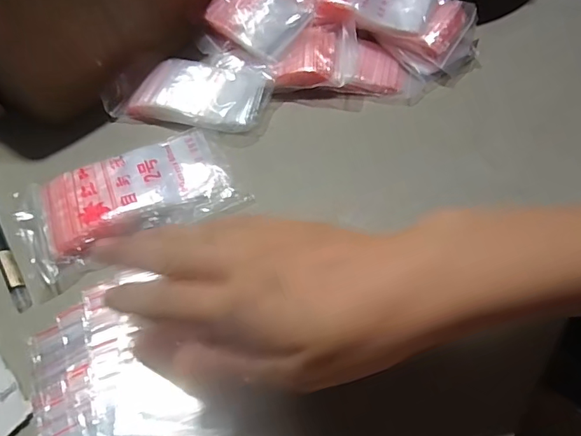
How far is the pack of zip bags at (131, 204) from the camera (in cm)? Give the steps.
Endpoints: (28, 259), (225, 165)
Physical span ≈ 15.8 cm
Apparent span = √((225 − 28)² + (259 − 165)²) = 218 px
Focal length ≈ 480 px
Depth = focal length × physical span / apparent span = 480 × 15.8 / 218 = 34.8 cm
